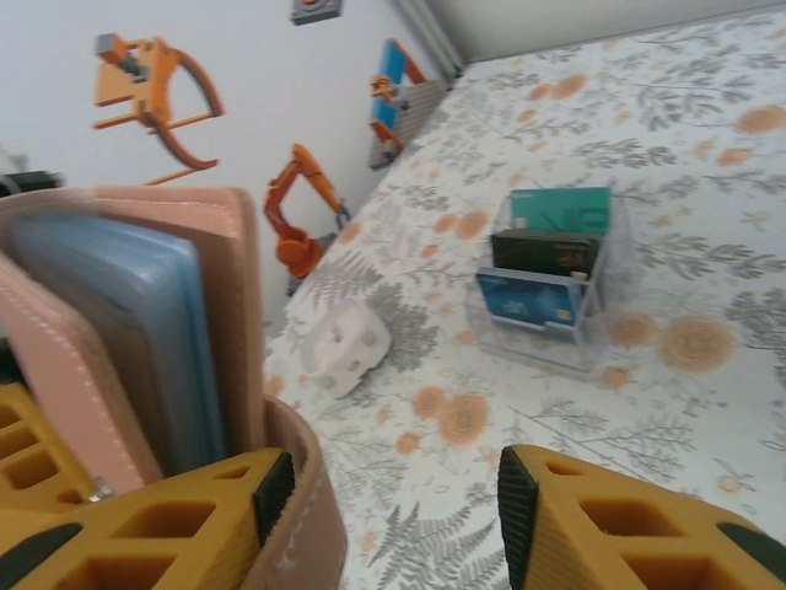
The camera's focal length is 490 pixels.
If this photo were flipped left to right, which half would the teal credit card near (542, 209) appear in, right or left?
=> left
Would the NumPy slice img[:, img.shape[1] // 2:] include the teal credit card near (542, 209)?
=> yes
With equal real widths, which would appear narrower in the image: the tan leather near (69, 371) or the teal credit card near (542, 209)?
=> the teal credit card
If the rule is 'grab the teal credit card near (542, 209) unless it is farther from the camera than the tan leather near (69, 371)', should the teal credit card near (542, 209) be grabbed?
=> no
